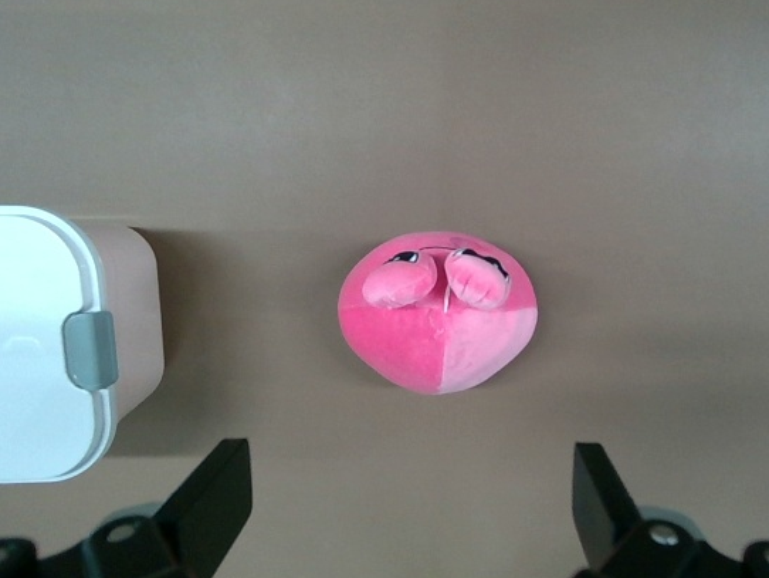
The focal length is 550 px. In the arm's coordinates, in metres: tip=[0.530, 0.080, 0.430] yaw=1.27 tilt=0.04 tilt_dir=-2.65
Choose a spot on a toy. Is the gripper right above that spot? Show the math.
Toy: at (440, 310)
Where the gripper would land: (448, 299)
Gap right in the picture ~ -0.007 m
Gap up in the picture ~ -0.008 m
Picture right, in the arm's axes = (cos(yaw), sin(yaw)) = (cos(1.27), sin(1.27)) = (0.296, 0.955)
Picture up, in the arm's axes = (-sin(yaw), cos(yaw)) = (-0.955, 0.296)
Move = gap right * picture right + gap up * picture up = -0.007 * (0.296, 0.955) + (-0.008) * (-0.955, 0.296) = (0.006, -0.009) m
Goal = tip + move = (0.530, 0.080) + (0.006, -0.009) = (0.536, 0.071) m
Length of the move = sqrt(0.006**2 + (-0.009)**2) = 0.011 m
Lined up (within 0.02 m)? 0.011 < 0.02, so yes
